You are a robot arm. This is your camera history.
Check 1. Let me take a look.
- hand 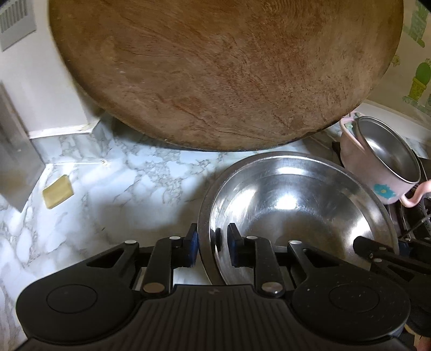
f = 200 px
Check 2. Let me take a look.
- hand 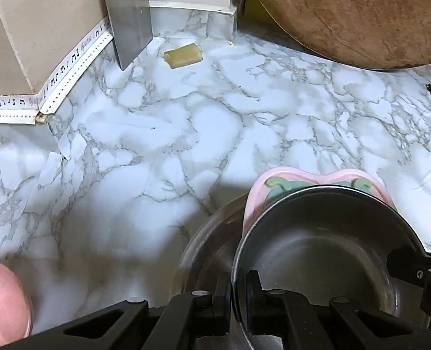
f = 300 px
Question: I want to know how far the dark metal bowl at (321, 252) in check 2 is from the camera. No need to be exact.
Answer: The estimated depth of the dark metal bowl at (321, 252) in check 2 from the camera is 0.17 m.

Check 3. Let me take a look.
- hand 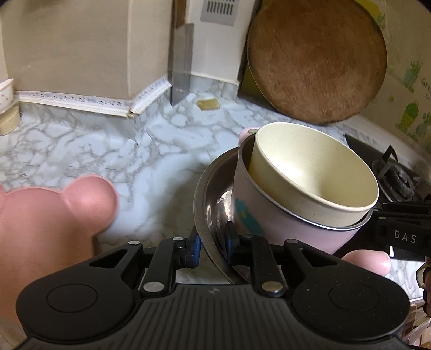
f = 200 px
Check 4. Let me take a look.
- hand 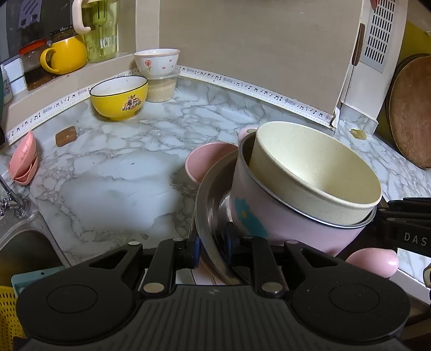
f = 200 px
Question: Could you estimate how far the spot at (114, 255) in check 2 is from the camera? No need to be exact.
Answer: In camera coordinates, the spot at (114, 255) in check 2 has a depth of 0.24 m.

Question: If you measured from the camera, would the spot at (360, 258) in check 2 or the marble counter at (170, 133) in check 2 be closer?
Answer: Of the spot at (360, 258) in check 2 and the marble counter at (170, 133) in check 2, the one in front from the camera's view is the spot at (360, 258) in check 2.

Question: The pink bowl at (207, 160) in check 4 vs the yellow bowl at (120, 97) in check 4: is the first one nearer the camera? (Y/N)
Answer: Y

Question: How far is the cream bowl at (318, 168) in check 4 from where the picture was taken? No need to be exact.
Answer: Measured from the camera, the cream bowl at (318, 168) in check 4 is 0.18 m away.

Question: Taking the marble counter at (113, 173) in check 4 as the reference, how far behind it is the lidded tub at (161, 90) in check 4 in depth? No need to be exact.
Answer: The depth offset of the lidded tub at (161, 90) in check 4 relative to the marble counter at (113, 173) in check 4 is 0.16 m.

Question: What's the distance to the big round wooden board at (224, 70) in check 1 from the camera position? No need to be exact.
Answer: From the lens, the big round wooden board at (224, 70) in check 1 is about 0.17 m away.

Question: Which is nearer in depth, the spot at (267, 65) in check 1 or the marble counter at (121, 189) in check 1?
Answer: Measured from the camera, the closer of the spot at (267, 65) in check 1 and the marble counter at (121, 189) in check 1 is the spot at (267, 65) in check 1.

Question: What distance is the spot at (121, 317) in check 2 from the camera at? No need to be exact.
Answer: Along the camera's viewing axis, the spot at (121, 317) in check 2 is 0.08 m out.

